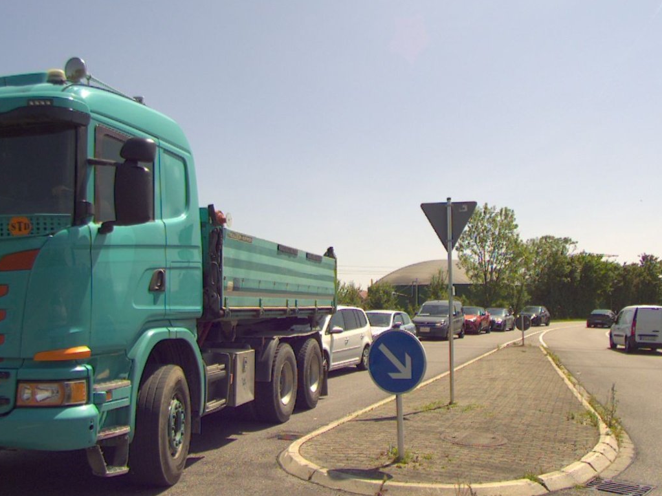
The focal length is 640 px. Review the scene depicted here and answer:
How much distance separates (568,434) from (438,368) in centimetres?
833

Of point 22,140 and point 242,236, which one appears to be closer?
point 22,140

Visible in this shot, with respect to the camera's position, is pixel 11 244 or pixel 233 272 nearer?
pixel 11 244

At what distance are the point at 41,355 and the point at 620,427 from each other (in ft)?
22.9

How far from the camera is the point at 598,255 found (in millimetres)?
76737

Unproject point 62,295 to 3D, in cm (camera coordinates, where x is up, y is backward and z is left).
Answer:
(-33, -449, 193)

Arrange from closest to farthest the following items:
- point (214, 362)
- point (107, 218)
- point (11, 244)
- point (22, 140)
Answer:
point (11, 244), point (107, 218), point (22, 140), point (214, 362)

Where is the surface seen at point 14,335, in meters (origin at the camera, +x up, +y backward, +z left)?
(-0.59, -4.37, 2.24)

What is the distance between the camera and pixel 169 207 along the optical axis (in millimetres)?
5857

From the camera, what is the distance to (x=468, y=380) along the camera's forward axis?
1209 cm

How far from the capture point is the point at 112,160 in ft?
15.7

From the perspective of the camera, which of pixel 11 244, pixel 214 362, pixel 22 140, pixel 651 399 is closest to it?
pixel 11 244

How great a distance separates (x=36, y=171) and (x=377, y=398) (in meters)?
6.15

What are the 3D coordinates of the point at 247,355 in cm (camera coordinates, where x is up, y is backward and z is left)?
(-126, -762, 102)

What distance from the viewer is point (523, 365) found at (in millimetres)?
15284

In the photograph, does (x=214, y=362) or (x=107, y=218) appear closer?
(x=107, y=218)

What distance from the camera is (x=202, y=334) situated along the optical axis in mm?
7083

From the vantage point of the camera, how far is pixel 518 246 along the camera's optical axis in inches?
2237

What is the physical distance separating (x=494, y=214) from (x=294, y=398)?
50.7 m

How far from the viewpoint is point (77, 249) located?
180 inches

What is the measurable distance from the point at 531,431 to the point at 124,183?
17.2 ft

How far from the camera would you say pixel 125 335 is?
506 centimetres

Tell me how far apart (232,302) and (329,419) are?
7.36 ft
